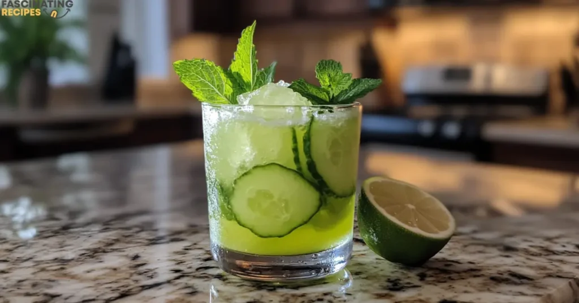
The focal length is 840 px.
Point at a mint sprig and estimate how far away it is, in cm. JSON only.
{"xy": [226, 78], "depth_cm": 44.5}
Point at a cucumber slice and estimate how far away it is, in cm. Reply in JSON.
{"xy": [273, 201], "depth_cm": 42.6}
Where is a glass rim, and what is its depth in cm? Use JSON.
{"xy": [280, 107], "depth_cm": 41.9}
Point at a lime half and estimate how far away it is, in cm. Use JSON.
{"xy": [402, 220], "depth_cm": 46.3}
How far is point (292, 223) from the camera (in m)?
0.427
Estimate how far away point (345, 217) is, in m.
0.448
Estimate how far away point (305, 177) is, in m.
0.426
